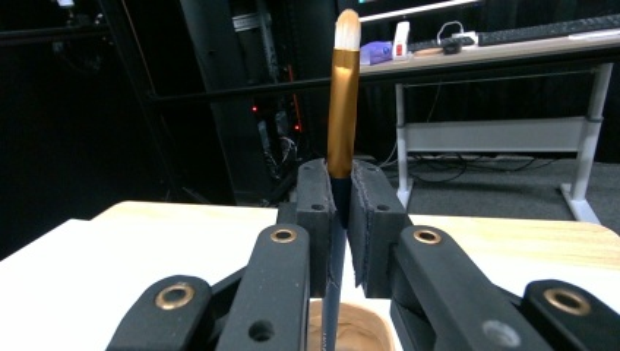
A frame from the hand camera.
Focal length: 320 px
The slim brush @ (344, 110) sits 0.10 m from the camera.
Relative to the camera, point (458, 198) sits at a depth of 1.63 m.
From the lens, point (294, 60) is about 1.90 m away.
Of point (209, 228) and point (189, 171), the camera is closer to point (209, 228).
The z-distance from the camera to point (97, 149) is 1.27 m.
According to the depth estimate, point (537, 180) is 1.63 m from the camera.
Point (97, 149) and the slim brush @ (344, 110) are 1.46 m apart.
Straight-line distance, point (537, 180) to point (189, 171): 1.77 m.
